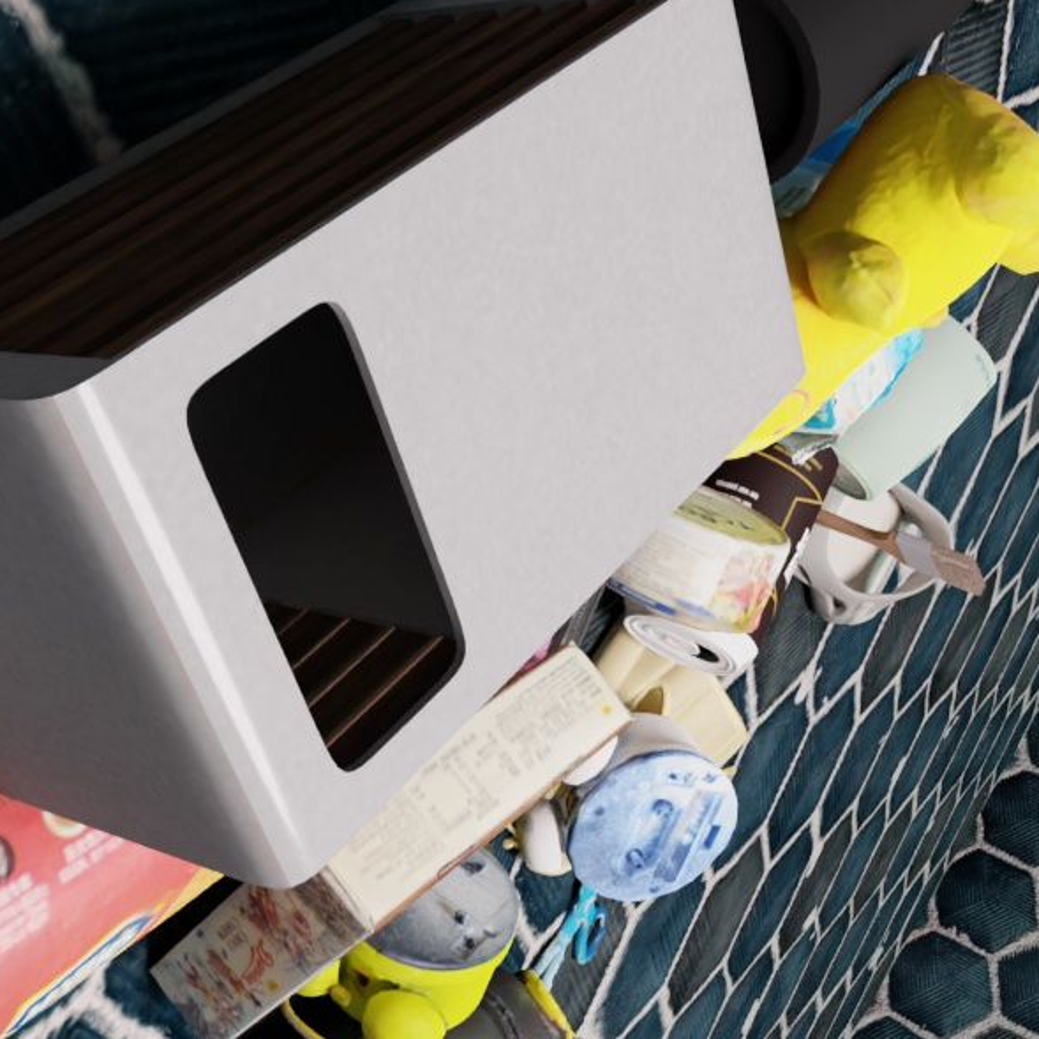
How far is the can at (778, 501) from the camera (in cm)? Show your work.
Edge pixels: (833, 449), (753, 637)
Actual span across the line of sight ≈ 10.2 cm
Apparent span = √((833 - 753)² + (637 - 449)²) = 204 px
Focal length ≈ 1620 px
Depth = focal length · actual span / apparent span = 1620 · 10.2 / 204 = 81.0 cm
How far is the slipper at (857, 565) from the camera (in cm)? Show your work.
Edge pixels: (802, 546), (952, 546)
Actual span across the line of sight ≈ 10.4 cm
Apparent span = 952 - 802 = 150 px
Depth = focal length · actual span / apparent span = 1620 · 10.4 / 150 = 112.3 cm
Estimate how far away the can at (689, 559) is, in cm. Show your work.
Edge pixels: (621, 564), (756, 627)
Actual span across the line of sight ≈ 6.6 cm
Apparent span = √((756 - 621)² + (627 - 564)²) = 149 px
Depth = focal length · actual span / apparent span = 1620 · 6.6 / 149 = 71.8 cm
